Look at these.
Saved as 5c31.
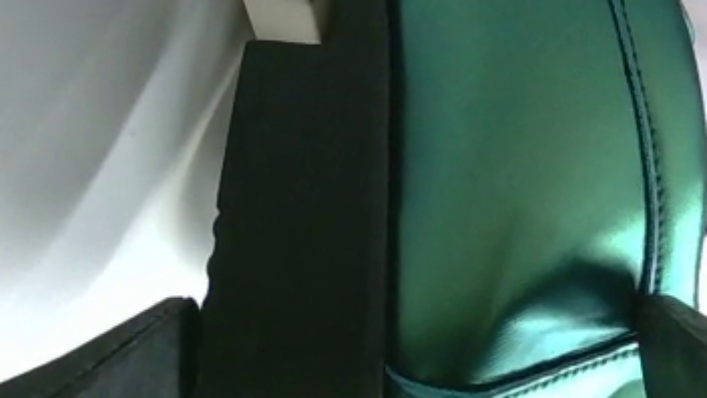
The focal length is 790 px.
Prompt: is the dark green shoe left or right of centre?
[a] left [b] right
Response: [b]

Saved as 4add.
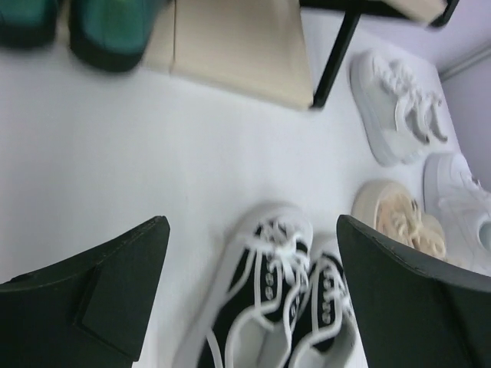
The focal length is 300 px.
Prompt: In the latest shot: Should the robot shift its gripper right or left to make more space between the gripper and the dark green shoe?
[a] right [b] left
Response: [a]

